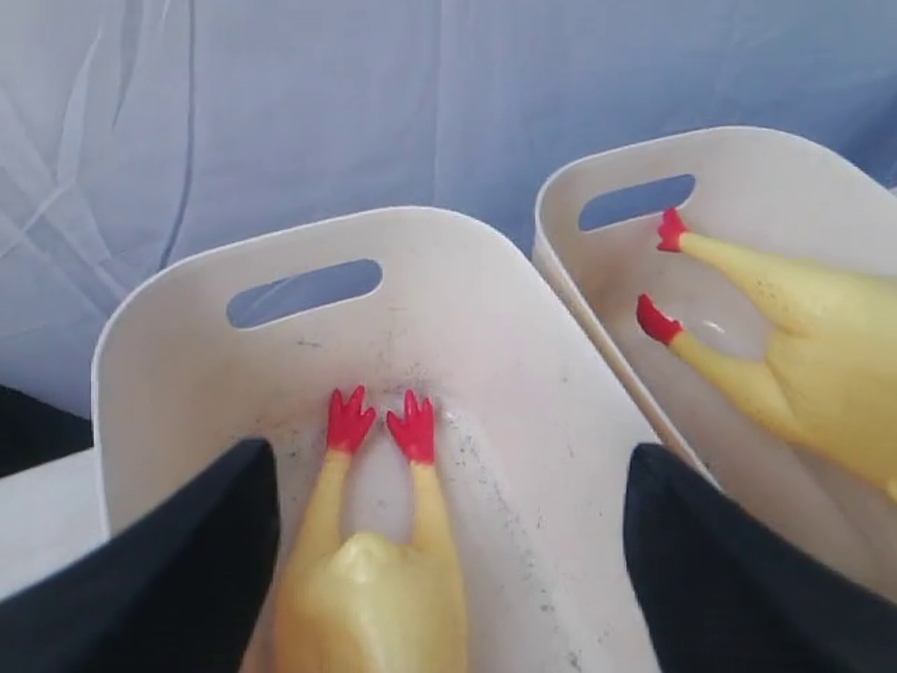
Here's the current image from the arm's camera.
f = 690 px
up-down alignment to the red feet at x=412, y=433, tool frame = 13.2 cm down
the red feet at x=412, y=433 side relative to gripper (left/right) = Left
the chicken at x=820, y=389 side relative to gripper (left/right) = Right
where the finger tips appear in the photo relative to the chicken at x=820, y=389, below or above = Below
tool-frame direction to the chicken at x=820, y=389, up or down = Down
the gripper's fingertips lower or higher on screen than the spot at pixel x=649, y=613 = Higher
